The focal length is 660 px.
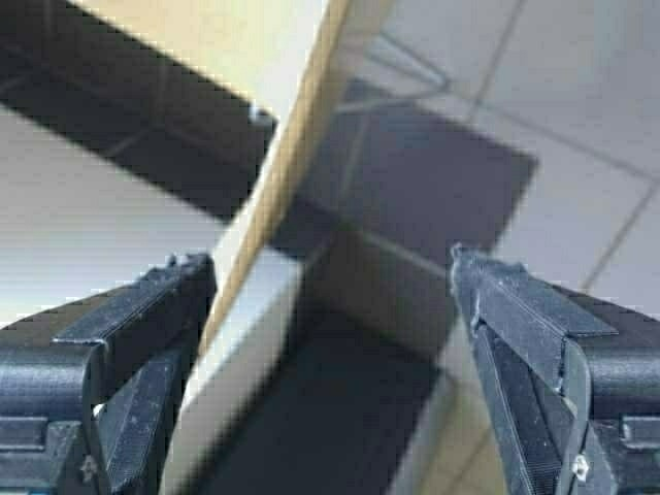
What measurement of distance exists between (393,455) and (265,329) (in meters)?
0.314

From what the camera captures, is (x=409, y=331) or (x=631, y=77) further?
(x=409, y=331)

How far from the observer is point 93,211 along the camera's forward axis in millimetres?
995

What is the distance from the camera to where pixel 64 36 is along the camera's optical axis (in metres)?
1.205

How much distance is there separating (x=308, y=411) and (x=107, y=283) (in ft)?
1.318

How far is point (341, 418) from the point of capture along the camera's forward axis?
3.655 ft

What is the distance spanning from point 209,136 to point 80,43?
28.7cm

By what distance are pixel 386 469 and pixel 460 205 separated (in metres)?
0.444

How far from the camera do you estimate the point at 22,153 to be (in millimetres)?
1029

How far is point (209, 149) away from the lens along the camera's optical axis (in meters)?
1.199

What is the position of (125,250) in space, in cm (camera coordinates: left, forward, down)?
(33.9, 96.1, 2.9)

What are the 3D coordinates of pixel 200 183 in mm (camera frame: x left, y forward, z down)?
(268, 1124, -80)

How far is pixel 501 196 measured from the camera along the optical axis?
41.22 inches

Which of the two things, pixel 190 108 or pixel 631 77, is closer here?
pixel 631 77

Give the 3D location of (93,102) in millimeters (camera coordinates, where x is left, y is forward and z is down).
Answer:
(472, 1177, -227)

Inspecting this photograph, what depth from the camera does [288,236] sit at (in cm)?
109.2

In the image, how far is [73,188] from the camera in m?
1.015

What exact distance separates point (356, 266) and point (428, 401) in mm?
277

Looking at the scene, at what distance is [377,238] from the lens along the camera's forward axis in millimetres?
1175

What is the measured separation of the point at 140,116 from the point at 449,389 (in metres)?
0.760
